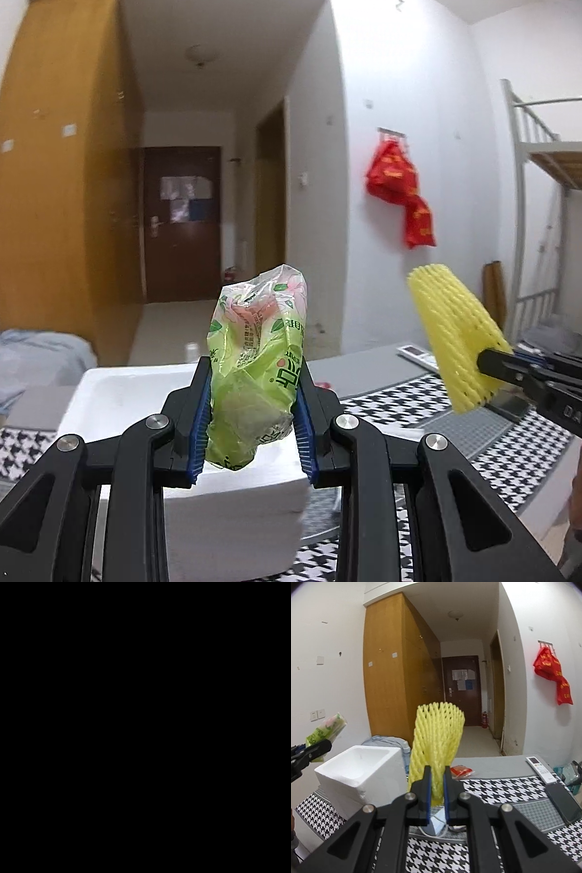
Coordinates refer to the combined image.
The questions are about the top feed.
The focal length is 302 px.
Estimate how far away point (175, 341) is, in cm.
264.0
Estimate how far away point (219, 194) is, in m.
3.790
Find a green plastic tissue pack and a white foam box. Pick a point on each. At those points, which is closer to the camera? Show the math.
Green plastic tissue pack: pixel (256, 362), depth ≈ 9.6 cm
White foam box: pixel (130, 387), depth ≈ 27.3 cm
Compare the depths: 9.6 < 27.3
Closer to the camera: green plastic tissue pack
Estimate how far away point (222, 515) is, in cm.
14.7
